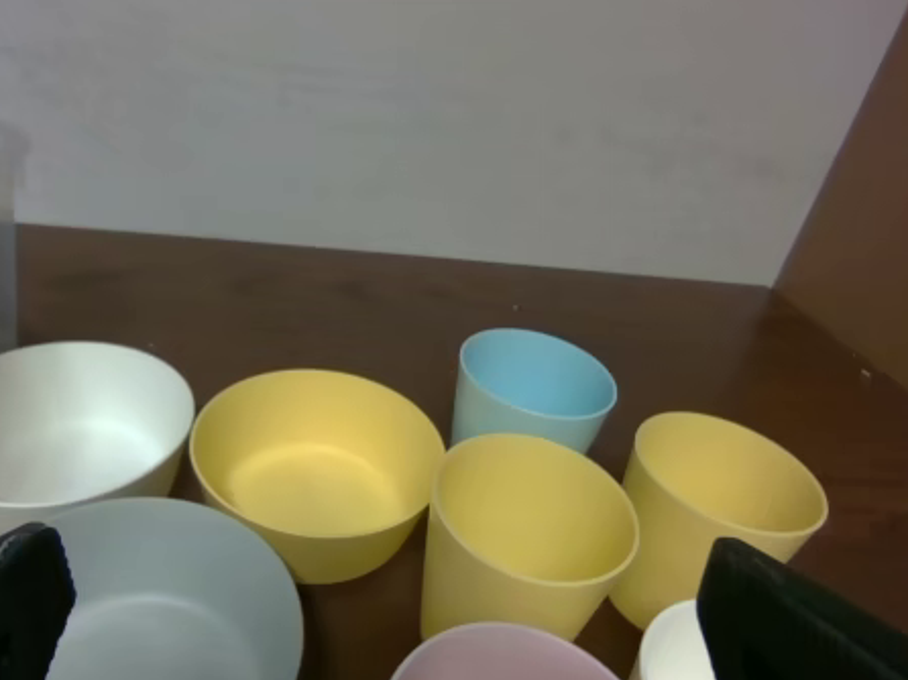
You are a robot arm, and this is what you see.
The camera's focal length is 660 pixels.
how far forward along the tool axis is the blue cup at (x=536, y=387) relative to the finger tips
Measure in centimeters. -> About 24.2 centimeters
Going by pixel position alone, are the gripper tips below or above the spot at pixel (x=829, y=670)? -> Above
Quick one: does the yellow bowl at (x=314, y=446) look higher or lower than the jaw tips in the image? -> Higher
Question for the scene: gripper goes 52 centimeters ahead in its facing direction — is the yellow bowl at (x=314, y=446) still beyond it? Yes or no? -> No
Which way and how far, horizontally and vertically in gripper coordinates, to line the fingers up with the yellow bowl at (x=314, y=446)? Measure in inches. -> 1.4 inches left, then 5.2 inches down
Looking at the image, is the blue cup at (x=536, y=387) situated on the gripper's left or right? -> Right
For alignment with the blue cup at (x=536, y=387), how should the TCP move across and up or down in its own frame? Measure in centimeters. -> 8.5 centimeters right, then 9.7 centimeters down
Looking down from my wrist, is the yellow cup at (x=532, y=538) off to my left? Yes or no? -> No
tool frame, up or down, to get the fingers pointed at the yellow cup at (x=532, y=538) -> Down
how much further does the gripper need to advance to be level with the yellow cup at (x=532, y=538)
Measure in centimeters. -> About 15.3 centimeters
